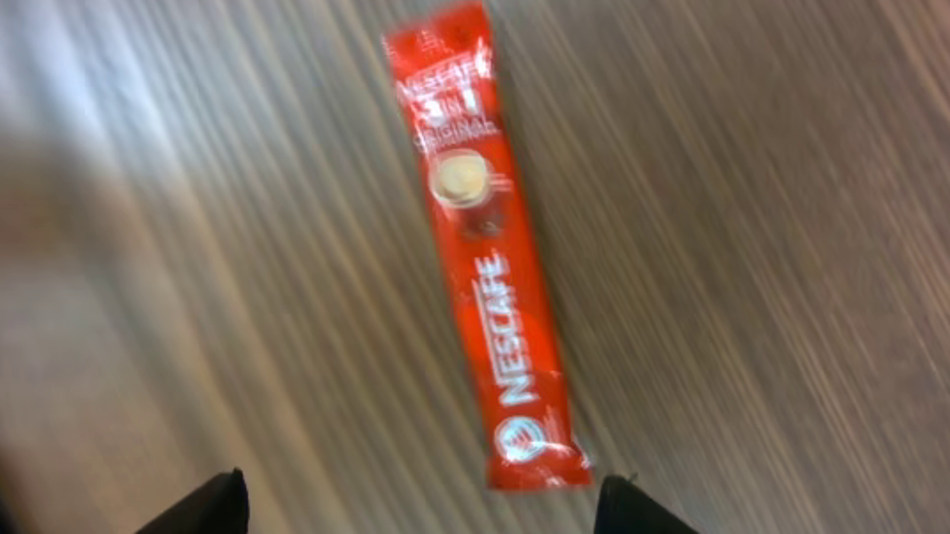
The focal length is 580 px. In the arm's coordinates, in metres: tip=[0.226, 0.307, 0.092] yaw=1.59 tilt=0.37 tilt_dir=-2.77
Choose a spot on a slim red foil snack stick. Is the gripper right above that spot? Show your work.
Slim red foil snack stick: at (438, 52)
Going straight down, the gripper lands at: (461, 372)
Gap right in the image ≈ -0.008 m
Gap up in the image ≈ 0.105 m
Image right, in the arm's axes = (cos(yaw), sin(yaw)) = (cos(1.59), sin(1.59)) = (-0.019, 1.000)
Image up, in the arm's axes = (-sin(yaw), cos(yaw)) = (-1.000, -0.019)
Move = gap right · image right + gap up · image up = -0.008 · (-0.019, 1.000) + 0.105 · (-1.000, -0.019) = (-0.105, -0.010) m
Goal = tip + move = (0.226, 0.307) + (-0.105, -0.010) = (0.121, 0.297) m
Distance to move = √((-0.105)² + (-0.010)²) = 0.105 m
Lined up (within 0.02 m)? 0.105 ≥ 0.02, so no
